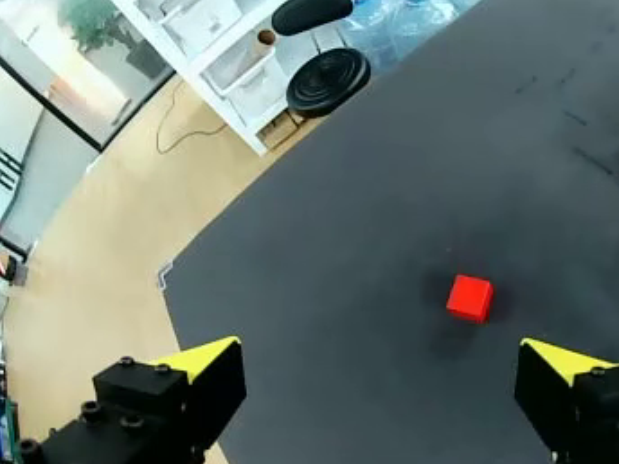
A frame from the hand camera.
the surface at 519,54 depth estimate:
0.40m
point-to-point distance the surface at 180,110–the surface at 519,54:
2.53m
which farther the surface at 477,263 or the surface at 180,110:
The surface at 180,110
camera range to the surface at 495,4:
0.46m
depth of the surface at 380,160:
0.43m
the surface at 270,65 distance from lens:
1.50m
